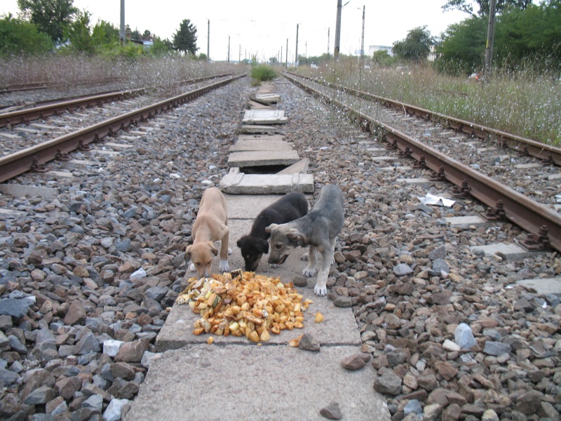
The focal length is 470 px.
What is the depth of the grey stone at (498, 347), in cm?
268.8
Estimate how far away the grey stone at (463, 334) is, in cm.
280.5
